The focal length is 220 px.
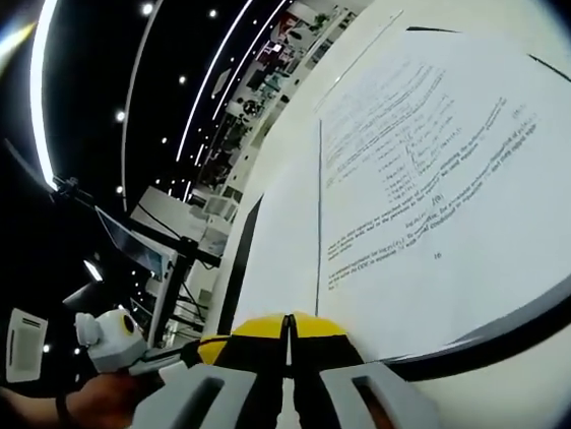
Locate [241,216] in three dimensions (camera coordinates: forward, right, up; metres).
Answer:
(0.602, -0.125, -0.004)

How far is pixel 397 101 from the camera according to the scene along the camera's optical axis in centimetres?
13.0

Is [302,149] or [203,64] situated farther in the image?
[203,64]

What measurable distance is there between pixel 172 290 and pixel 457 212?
558 millimetres

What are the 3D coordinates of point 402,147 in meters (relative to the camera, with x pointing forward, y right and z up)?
(0.109, 0.069, 0.040)

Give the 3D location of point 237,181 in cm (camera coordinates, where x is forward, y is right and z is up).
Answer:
(289.3, -66.4, 45.8)

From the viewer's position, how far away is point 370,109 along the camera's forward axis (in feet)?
0.544

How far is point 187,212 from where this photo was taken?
4300 mm

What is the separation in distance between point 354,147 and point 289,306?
0.443ft

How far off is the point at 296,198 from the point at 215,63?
547.6 cm

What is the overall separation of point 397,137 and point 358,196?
0.047 meters

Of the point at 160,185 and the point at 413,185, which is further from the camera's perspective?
the point at 160,185

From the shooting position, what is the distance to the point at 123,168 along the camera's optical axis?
2941 millimetres

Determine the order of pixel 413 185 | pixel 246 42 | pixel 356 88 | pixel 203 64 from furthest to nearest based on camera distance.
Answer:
pixel 246 42 > pixel 203 64 > pixel 356 88 > pixel 413 185

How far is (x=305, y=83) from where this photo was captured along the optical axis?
752mm

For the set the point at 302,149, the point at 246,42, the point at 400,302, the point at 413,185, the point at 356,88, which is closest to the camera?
the point at 400,302

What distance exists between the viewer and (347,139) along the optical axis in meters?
0.182

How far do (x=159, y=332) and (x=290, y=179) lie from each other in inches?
17.80

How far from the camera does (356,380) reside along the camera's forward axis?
5.0cm

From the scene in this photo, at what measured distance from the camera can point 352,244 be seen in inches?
4.64

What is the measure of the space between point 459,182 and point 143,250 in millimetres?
607

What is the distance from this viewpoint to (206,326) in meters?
0.422

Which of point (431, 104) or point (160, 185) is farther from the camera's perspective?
point (160, 185)
